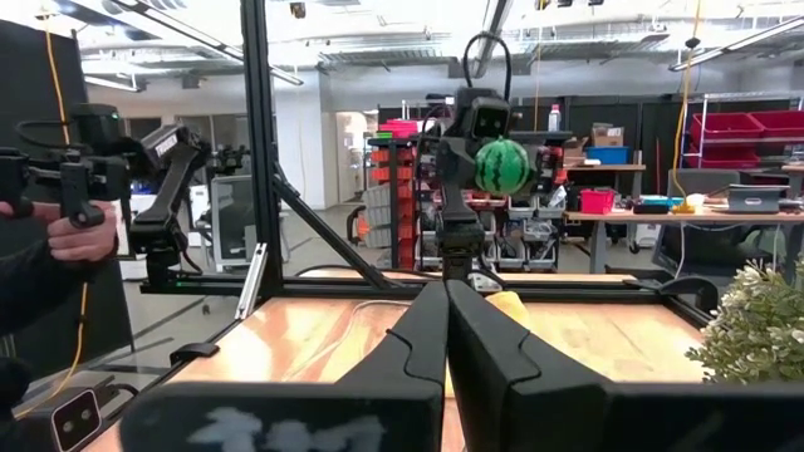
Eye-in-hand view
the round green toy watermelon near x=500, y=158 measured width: 58 mm
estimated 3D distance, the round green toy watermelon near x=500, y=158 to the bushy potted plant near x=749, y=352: 282 mm
